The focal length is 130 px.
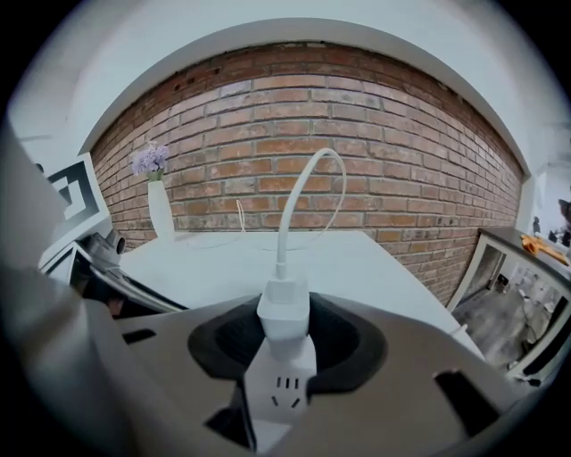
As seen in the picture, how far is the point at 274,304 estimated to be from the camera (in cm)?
8.7

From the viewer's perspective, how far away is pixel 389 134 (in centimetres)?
33.8

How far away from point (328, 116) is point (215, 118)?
382 mm

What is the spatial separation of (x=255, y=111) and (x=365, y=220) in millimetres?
524

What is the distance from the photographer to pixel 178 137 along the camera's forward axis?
0.382m

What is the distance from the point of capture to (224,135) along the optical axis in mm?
379

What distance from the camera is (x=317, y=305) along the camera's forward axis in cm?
8.8

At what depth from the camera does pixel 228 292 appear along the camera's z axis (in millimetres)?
204

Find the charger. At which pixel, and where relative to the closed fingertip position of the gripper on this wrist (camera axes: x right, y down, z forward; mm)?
(284,313), offset (5, 4, -25)

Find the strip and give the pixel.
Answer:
[281,386]

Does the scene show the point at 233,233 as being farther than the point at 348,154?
Yes

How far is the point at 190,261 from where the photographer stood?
0.292 meters

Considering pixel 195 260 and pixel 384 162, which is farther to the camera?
pixel 384 162

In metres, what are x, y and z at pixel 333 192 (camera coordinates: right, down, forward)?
(0.152, -0.118, 0.416)

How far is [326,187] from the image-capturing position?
0.413 m

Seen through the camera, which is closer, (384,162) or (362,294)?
(362,294)

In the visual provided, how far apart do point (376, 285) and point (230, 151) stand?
0.530 m

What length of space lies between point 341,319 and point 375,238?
49.8cm

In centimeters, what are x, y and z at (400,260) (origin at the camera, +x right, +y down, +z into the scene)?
(50.0, 13.9, 48.3)
